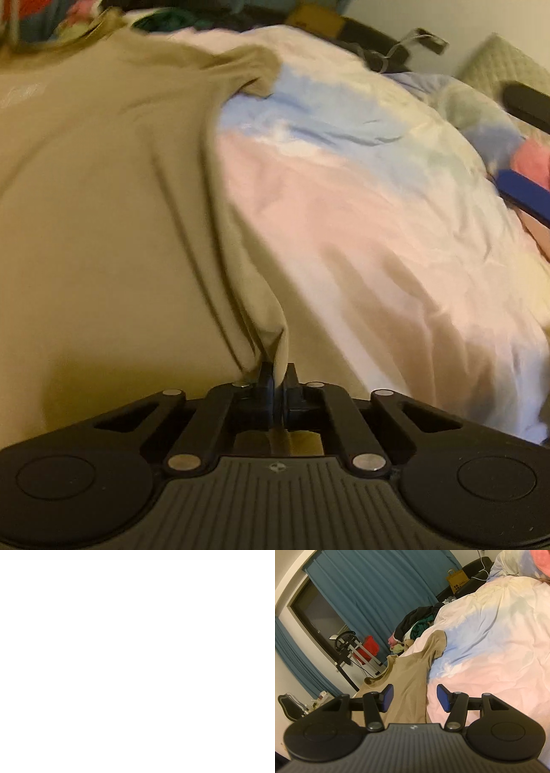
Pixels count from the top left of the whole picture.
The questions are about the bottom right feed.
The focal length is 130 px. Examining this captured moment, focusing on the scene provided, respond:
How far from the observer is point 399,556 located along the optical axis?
1367mm

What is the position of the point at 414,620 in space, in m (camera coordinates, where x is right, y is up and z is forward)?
(0.021, 0.413, 1.326)

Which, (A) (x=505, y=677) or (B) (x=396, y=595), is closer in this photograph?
(A) (x=505, y=677)

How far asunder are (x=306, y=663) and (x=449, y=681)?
2.211 m

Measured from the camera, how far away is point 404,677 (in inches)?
21.52

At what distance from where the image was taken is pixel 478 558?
1.106 metres

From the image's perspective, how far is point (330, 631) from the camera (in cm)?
179.7

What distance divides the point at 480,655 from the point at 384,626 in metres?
1.531

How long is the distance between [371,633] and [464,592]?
48.52 inches

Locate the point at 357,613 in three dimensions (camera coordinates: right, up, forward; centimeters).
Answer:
(-72.1, 61.6, 156.6)

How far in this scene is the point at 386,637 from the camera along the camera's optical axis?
1754mm

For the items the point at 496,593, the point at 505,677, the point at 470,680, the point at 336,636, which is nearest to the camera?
the point at 505,677

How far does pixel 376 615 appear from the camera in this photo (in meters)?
1.631

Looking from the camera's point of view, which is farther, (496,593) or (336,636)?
(336,636)

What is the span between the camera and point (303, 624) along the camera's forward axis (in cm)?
162.6

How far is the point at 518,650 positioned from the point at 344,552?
2169mm

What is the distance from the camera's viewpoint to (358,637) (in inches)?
63.79
